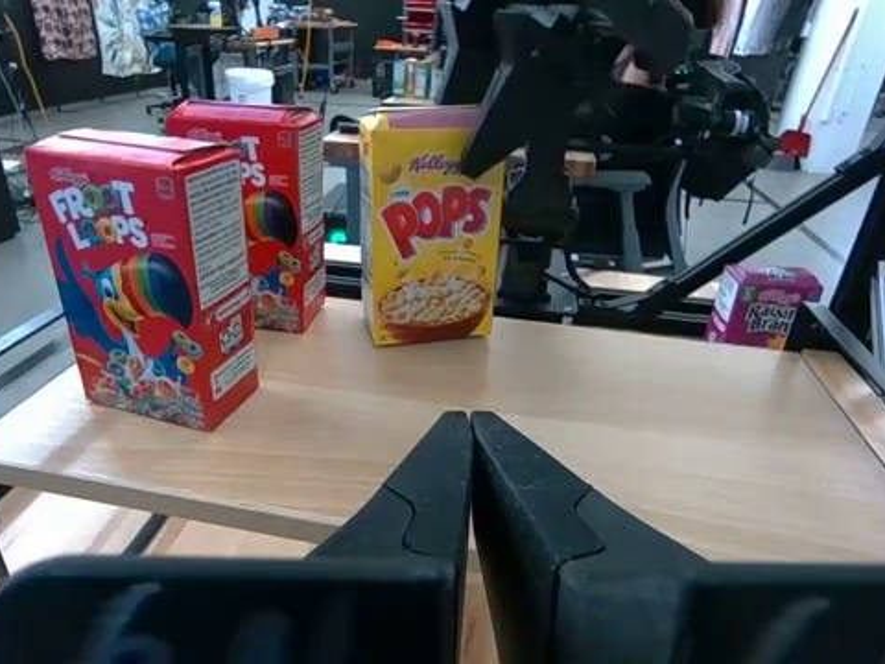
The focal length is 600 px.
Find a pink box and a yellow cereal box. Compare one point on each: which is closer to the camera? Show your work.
Pink box: at (762, 294), depth ≈ 54.5 cm
Yellow cereal box: at (430, 209), depth ≈ 31.5 cm
Compare the depths: 31.5 < 54.5
Closer: yellow cereal box
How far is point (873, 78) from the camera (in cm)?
423.6
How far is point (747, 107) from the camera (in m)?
1.51
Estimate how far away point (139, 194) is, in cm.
22.8
